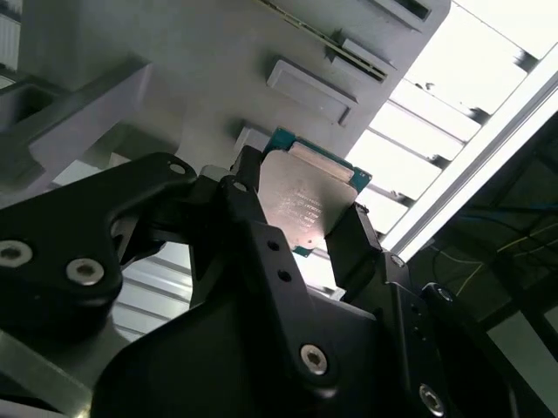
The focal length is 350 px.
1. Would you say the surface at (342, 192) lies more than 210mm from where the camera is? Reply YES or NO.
NO
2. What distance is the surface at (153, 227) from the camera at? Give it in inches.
3.9in
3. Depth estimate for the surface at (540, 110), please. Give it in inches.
9.1in
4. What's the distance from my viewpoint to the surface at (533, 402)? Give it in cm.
8.1cm
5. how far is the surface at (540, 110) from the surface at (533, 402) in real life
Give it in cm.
22.1cm
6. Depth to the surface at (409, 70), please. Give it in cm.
22.0cm
